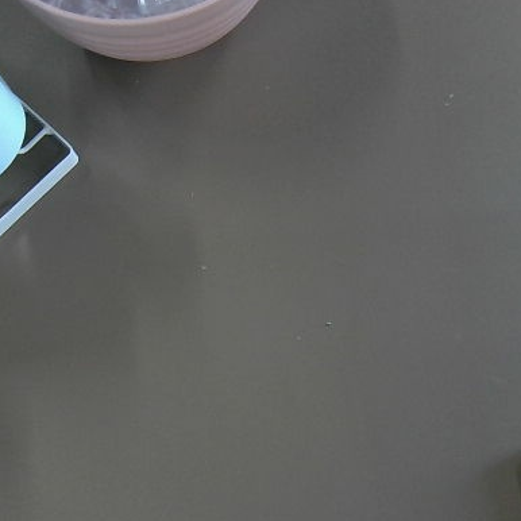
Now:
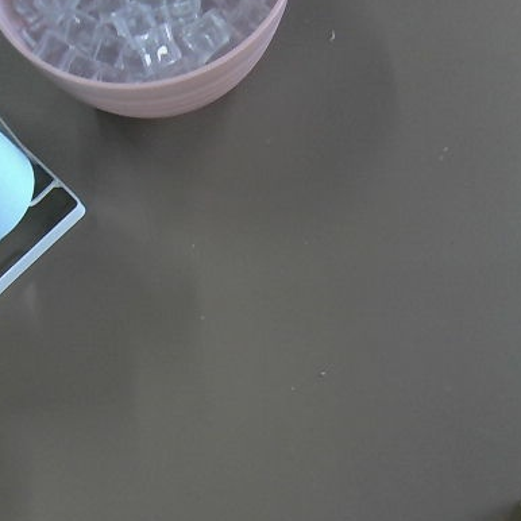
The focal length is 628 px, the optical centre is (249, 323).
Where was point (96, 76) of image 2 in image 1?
[88, 14]
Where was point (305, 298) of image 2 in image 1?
[309, 247]
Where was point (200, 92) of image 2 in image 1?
[197, 28]
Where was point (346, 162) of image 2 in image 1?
[348, 106]
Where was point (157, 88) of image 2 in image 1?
[151, 24]
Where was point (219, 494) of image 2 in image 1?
[224, 447]
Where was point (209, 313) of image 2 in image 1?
[210, 263]
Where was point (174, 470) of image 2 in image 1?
[177, 424]
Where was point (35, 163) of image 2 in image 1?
[25, 111]
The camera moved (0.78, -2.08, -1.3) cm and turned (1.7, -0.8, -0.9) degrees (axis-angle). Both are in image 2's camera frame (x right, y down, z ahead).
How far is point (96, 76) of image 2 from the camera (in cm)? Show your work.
In image 1: (88, 14)
Lens distortion: small
Corrected for the turn = (88, 14) rotated by (-1.7, 0.8, 0.9) degrees = (104, 35)
Parallax in y = 35 − 76 = -41 px
Pixels from centre = 35 − 323 = -288 px
Depth = (focal length × move down − pixels from centre × move ahead) / parallax = (628 × (-2.08) − (-288) × (-1.3)) / (-41) = (-1306.24 − 374.4) / (-41) = -1680.64 / (-41) = 41.0 cm
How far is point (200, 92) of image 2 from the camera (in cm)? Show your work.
In image 1: (197, 28)
Lens distortion: small
Corrected for the turn = (197, 28) rotated by (-1.7, 0.8, 0.9) degrees = (211, 50)
Parallax in y = 50 − 92 = -42 px
Pixels from centre = 50 − 323 = -273 px
Depth = (focal length × move down − pixels from centre × move ahead) / parallax = (628 × (-2.08) − (-273) × (-1.3)) / (-42) = (-1306.24 − 354.9) / (-42) = -1661.14 / (-42) = 39.6 cm
